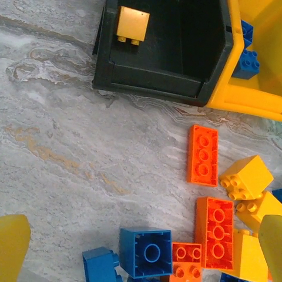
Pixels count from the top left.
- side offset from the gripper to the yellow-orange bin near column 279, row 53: right: 17.5 centimetres
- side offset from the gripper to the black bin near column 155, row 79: right: 1.1 centimetres
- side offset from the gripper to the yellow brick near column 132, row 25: left: 1.3 centimetres
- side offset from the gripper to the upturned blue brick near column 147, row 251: right: 0.3 centimetres
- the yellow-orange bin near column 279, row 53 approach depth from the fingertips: 24.9 centimetres
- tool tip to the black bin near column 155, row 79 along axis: 15.6 centimetres
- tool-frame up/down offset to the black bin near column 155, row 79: up: 3.0 centimetres
